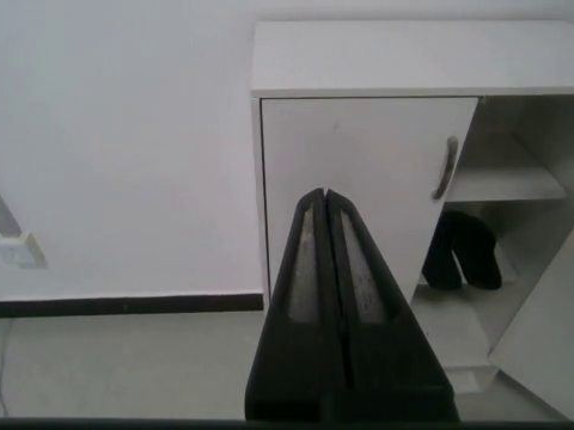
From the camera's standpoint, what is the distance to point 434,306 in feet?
2.670

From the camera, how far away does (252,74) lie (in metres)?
0.360

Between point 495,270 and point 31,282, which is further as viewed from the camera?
point 31,282

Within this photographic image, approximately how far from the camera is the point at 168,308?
0.918m

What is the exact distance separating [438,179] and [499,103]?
30.9 cm

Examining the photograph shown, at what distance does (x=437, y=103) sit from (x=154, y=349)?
0.779 metres

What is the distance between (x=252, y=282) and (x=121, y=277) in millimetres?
284

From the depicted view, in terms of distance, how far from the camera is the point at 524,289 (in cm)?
62.3

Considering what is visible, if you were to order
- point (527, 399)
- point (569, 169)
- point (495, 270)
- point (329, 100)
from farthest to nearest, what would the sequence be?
point (527, 399) > point (495, 270) > point (569, 169) > point (329, 100)

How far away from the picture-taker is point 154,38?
542 millimetres

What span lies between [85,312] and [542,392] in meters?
0.944

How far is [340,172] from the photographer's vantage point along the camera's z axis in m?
0.402

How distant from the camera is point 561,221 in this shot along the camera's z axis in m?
0.541

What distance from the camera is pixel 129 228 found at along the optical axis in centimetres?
76.3

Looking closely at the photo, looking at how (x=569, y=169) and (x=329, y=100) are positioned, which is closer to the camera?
(x=329, y=100)

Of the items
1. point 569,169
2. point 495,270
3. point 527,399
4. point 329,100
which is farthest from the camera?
point 527,399

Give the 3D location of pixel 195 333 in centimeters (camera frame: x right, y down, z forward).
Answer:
(-20.9, 27.2, 89.5)

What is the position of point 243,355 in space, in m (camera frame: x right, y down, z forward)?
(-0.096, 0.309, 0.859)

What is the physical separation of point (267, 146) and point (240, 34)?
0.252m

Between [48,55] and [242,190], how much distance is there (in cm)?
34.7

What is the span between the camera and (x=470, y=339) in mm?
759

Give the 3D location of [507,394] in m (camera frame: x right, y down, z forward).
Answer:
(0.464, 0.379, 0.808)
